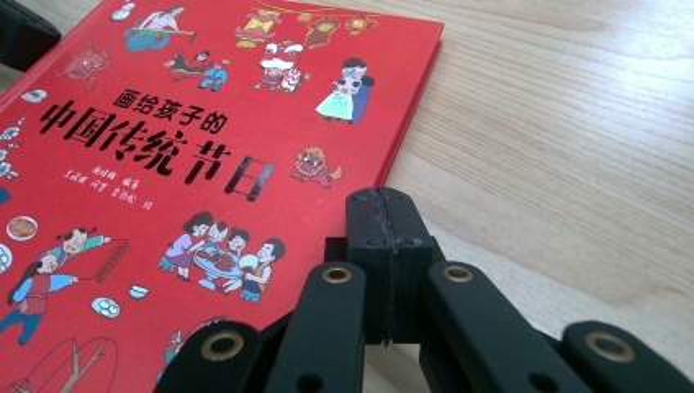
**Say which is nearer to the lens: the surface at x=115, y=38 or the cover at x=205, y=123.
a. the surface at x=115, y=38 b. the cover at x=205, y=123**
b.

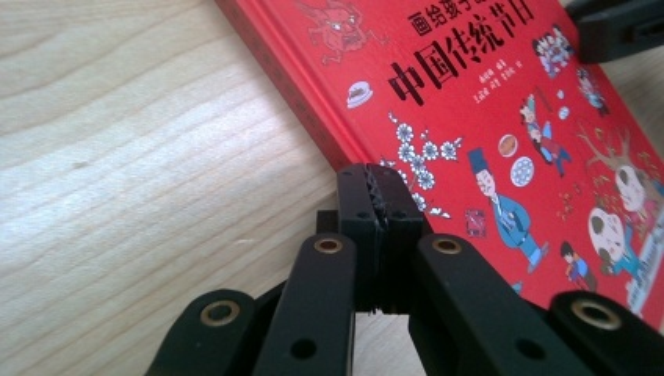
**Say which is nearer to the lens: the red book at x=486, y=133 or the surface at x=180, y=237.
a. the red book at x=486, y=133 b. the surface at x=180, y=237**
b.

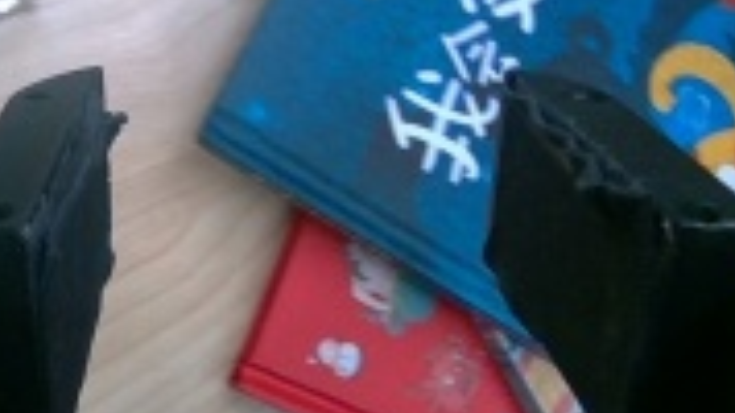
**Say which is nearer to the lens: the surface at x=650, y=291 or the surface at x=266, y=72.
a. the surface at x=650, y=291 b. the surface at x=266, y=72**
a.

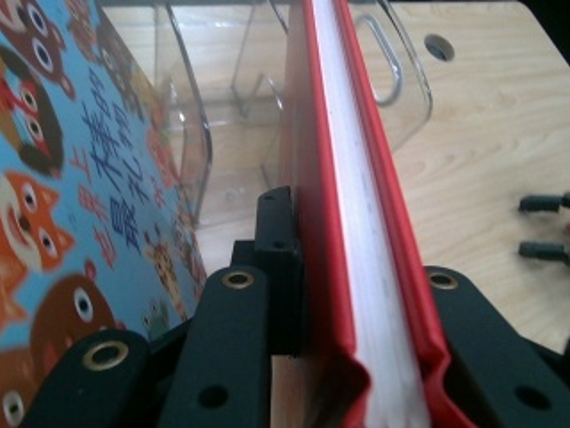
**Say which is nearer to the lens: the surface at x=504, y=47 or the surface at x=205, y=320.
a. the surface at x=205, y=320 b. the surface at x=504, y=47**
a.

